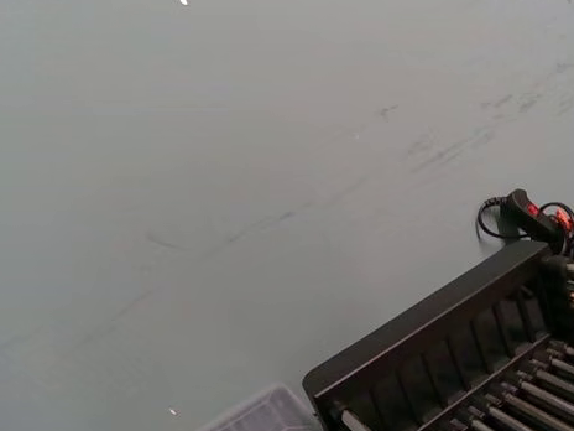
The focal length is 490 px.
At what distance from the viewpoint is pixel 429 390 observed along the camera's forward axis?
36.5 cm

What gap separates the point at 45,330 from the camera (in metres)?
0.379

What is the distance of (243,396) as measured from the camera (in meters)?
0.434

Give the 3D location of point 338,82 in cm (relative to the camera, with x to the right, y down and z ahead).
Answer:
(4.3, -11.1, 41.0)

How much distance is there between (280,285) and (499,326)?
181mm

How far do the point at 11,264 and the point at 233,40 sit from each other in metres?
0.231

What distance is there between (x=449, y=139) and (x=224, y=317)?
0.265 metres

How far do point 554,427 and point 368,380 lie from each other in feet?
0.419

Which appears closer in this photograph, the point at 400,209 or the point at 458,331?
the point at 458,331

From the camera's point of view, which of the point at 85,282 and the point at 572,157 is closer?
the point at 85,282

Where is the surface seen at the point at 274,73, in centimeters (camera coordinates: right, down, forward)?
(-1.0, -11.2, 39.0)

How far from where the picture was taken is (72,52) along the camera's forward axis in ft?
1.138

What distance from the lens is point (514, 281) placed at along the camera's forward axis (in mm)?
373

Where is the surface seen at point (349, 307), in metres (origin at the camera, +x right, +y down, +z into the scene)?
(0.058, 0.085, 0.450)

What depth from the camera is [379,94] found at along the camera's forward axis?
0.427m

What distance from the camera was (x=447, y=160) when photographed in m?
0.464

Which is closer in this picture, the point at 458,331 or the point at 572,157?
the point at 458,331

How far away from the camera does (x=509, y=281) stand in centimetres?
37.1

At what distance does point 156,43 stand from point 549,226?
387mm

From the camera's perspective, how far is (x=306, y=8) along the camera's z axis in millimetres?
385

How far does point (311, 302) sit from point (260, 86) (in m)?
0.190
